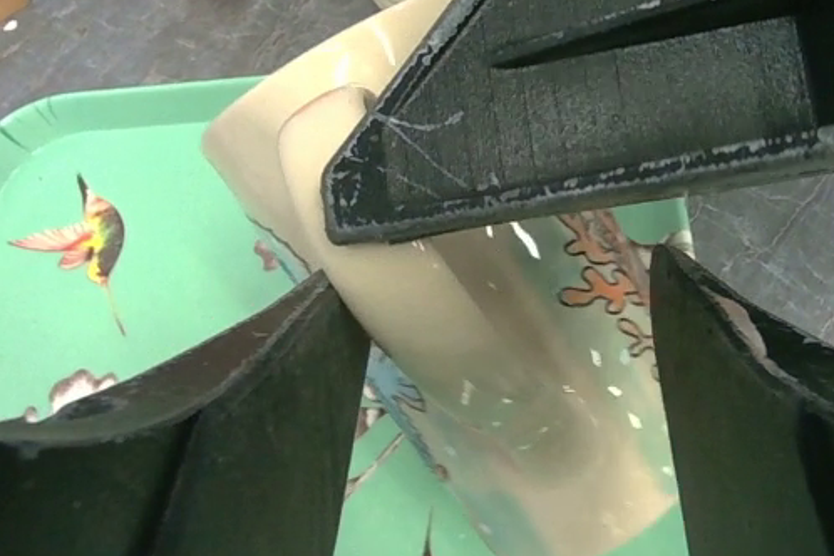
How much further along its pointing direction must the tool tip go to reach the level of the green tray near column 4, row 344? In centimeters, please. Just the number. 5.0
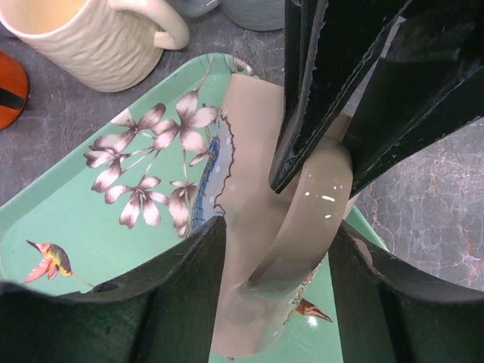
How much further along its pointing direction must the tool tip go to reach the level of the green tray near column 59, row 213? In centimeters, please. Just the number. 8.8
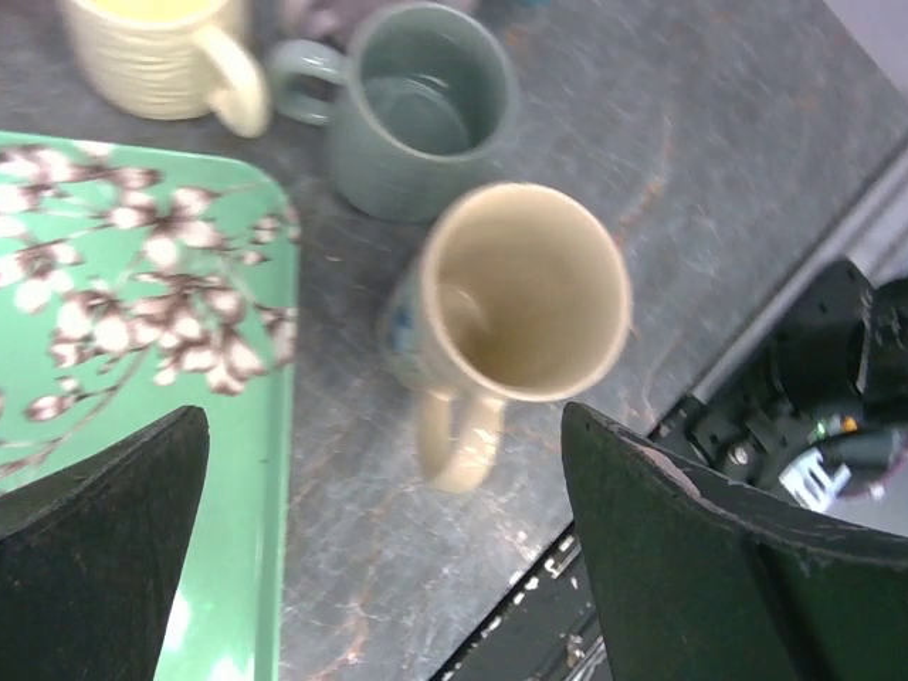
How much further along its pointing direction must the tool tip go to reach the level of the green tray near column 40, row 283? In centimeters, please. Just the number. 16.0
